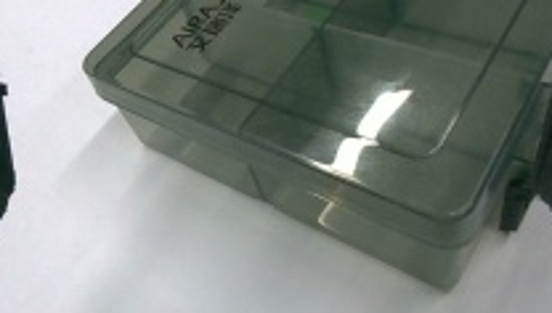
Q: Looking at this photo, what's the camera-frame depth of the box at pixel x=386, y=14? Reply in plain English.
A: By my estimate, the box at pixel x=386, y=14 is 0.221 meters from the camera.
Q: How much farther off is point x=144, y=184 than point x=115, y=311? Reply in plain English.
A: With point x=115, y=311 set to zero depth, point x=144, y=184 sits at 0.029 meters.
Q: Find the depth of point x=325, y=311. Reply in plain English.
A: The camera sees point x=325, y=311 at a depth of 0.171 meters.
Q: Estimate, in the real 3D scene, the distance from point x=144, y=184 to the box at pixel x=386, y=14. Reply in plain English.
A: The estimated distance from the box at pixel x=386, y=14 to point x=144, y=184 is 0.112 meters.
